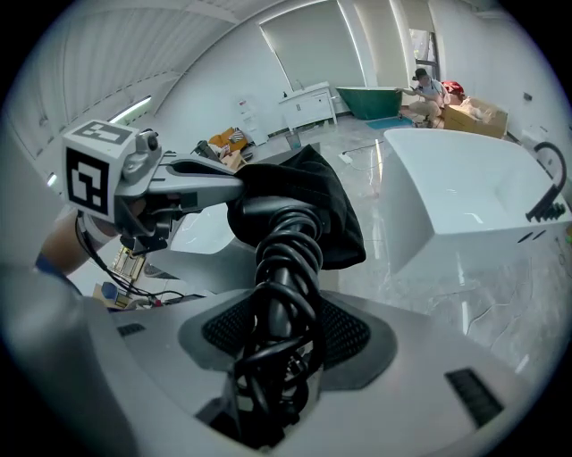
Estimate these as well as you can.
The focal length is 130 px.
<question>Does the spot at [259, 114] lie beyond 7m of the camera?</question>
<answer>No.</answer>
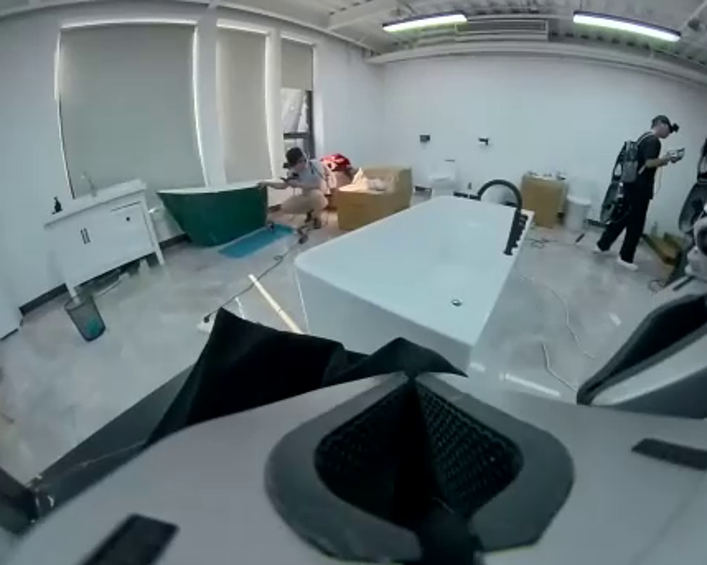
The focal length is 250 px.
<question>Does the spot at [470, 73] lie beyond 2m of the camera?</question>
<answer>Yes.</answer>
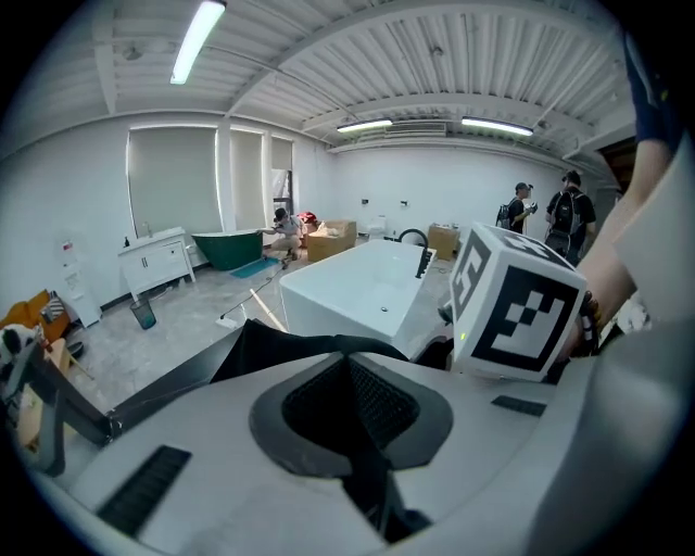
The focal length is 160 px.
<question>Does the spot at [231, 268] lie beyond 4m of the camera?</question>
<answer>No.</answer>
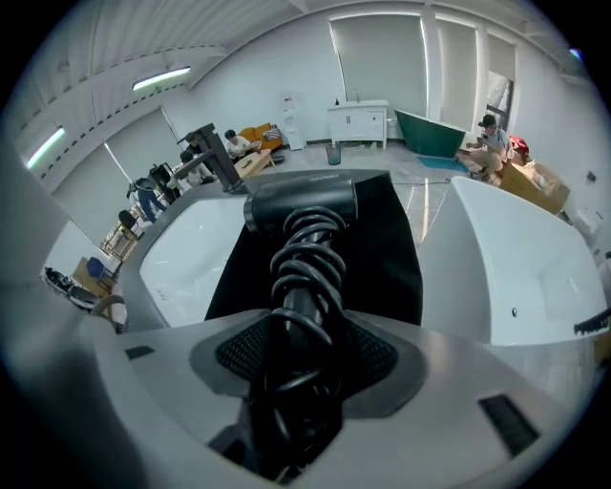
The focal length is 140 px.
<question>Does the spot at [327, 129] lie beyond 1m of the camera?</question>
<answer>Yes.</answer>
